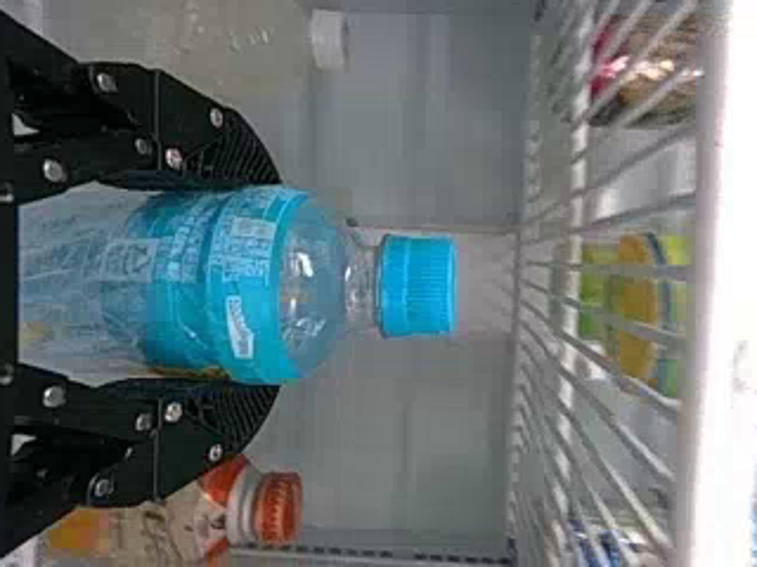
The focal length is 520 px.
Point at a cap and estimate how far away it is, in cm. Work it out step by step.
Position in the image: (417, 258)
Edges: (416, 335), (419, 240)
Size in pixels = √((419 − 416)² + (335 − 240)²) = 95 px
True size ≈ 3.0 cm
Distance from the camera = focal length × true size ÷ size in pixels = 520 × 3.0 ÷ 95 = 16.4 cm
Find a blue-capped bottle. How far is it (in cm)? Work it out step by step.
Position in the image: (209, 284)
Edges: (238, 192), (238, 379)
Size in pixels = 379 − 192 = 187 px
True size ≈ 5.4 cm
Distance from the camera = focal length × true size ÷ size in pixels = 520 × 5.4 ÷ 187 = 15.0 cm
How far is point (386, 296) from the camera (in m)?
0.157
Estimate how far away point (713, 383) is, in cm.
9.8
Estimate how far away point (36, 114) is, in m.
0.115
